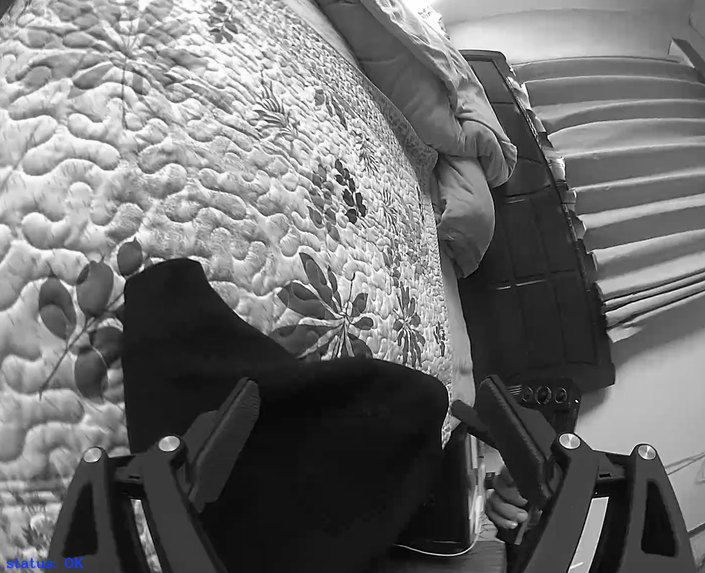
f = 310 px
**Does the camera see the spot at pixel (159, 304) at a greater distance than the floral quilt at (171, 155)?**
No.

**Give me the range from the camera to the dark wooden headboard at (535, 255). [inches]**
40.5 inches.

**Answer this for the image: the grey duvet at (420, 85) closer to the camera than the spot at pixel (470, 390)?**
Yes.

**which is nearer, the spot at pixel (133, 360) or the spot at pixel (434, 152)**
The spot at pixel (133, 360).

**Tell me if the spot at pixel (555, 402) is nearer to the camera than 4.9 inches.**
No.

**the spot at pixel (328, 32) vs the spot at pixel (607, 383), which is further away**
The spot at pixel (607, 383).

